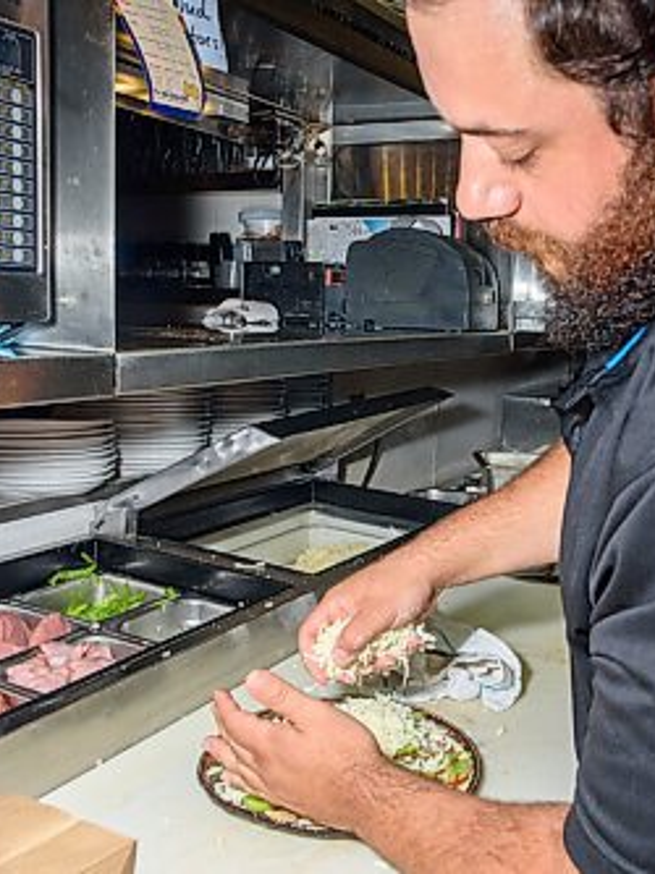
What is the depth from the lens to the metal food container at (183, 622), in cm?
167.2
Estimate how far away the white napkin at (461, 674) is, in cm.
156.2
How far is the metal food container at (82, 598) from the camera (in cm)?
171.8
